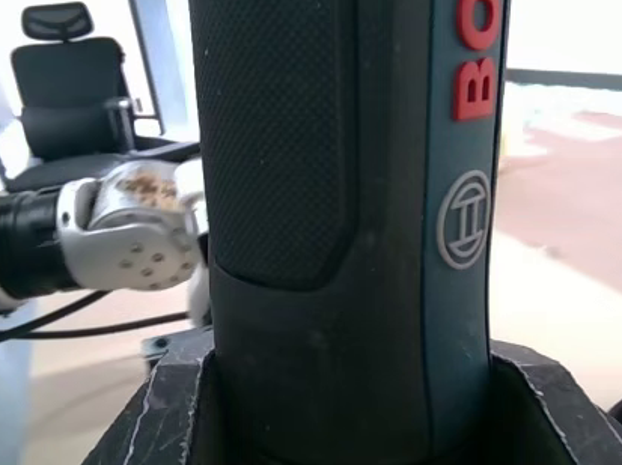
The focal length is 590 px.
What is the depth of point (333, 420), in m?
0.070
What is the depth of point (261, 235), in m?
0.067
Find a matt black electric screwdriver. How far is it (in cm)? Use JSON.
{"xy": [347, 42], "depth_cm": 5.7}
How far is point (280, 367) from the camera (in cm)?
7.1
